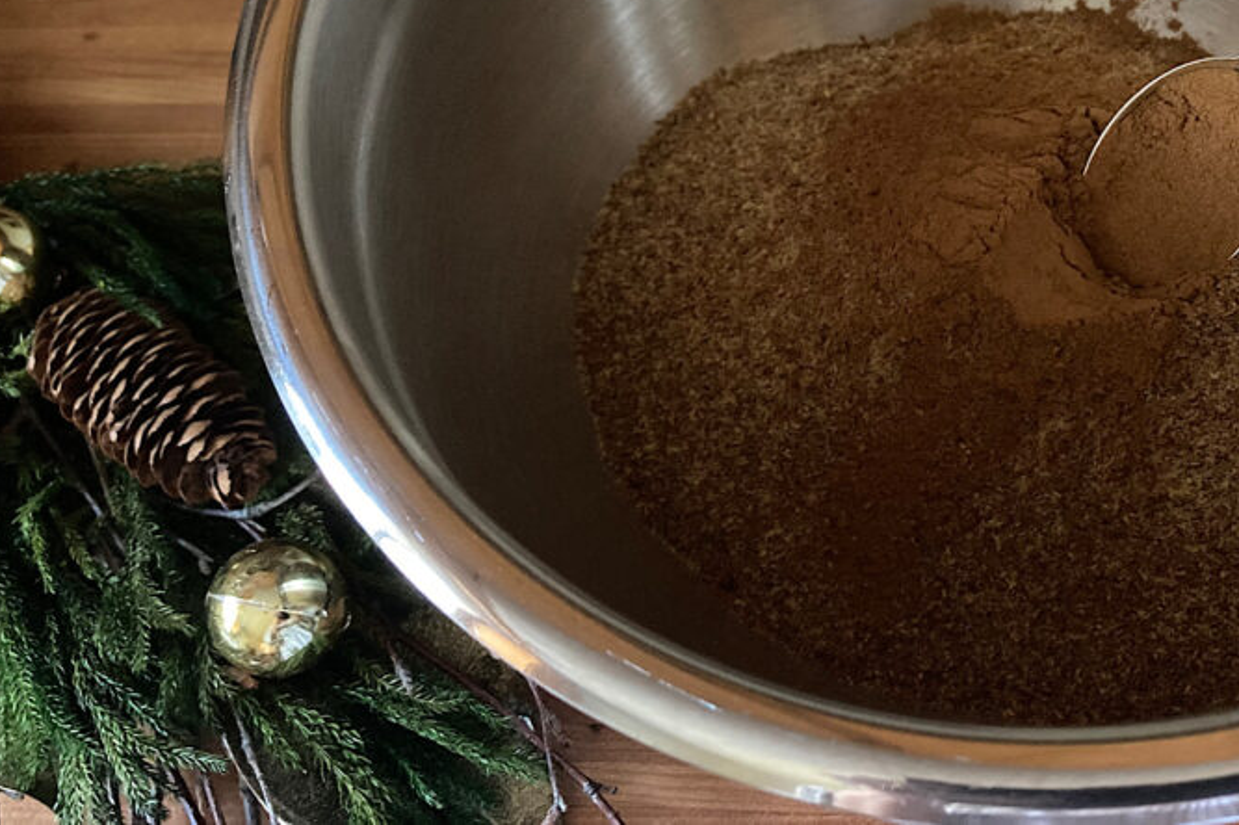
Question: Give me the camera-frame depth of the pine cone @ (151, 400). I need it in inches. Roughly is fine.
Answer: 19 in

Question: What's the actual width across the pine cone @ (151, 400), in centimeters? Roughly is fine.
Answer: 3 cm

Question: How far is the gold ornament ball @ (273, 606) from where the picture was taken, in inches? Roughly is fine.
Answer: 18 in

